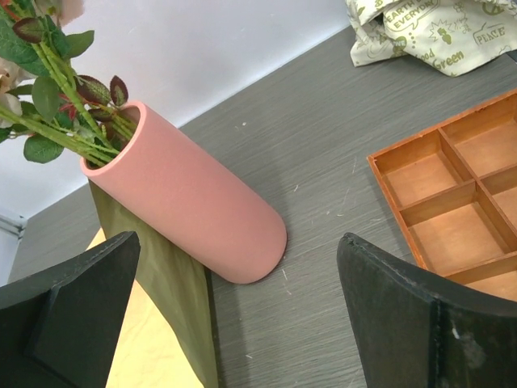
From where the picture was taken, the vase at (164, 178) is about 33.0 centimetres away.
To fit around the vase at (164, 178), the fingers should spread 10.1 centimetres.
